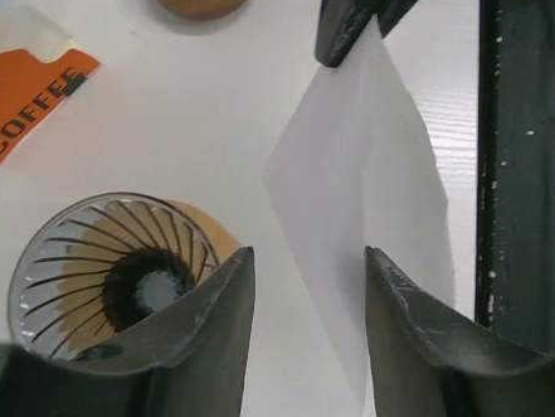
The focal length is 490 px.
So how much further back is the spot at pixel [232, 158] than the spot at pixel [417, 324], then, in millimetres? Format: JSON
Answer:
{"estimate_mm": 343}
Using depth, how far is the spot at pixel [247, 95] from the spot at pixel [232, 158], in millimetres? Format: JSON
Answer:
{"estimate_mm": 58}
Order the spot at pixel [18, 18] and the spot at pixel [247, 95] by distance to the camera: which is closest? Format: JSON
Answer:
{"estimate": "spot at pixel [18, 18]"}
depth from camera for the spot at pixel [432, 13]
Answer in millimetres. Format: JSON
Answer:
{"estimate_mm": 438}
